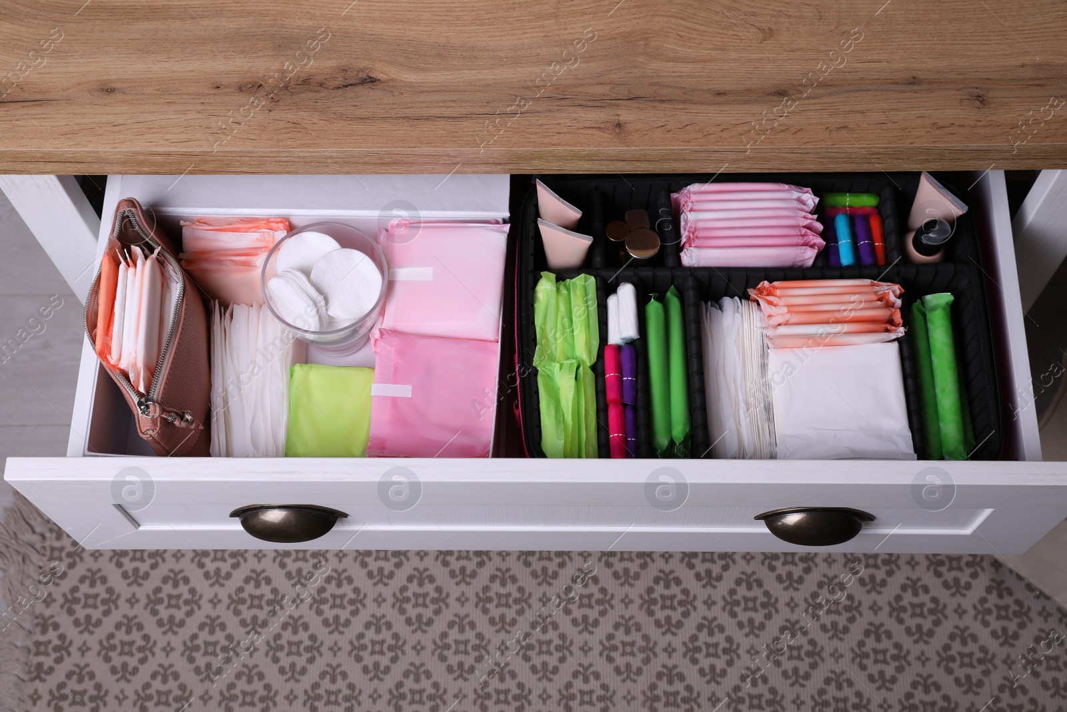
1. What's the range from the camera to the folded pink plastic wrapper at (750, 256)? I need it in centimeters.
approx. 66.9 cm
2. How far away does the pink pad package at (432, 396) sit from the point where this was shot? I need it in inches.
approx. 26.2 in
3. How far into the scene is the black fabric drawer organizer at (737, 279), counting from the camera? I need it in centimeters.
approx. 66.8 cm
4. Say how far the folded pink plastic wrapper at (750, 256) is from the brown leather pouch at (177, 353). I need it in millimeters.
approx. 397 mm
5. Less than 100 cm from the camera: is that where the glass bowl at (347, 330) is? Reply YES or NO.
YES
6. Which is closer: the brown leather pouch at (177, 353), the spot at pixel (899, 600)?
the brown leather pouch at (177, 353)
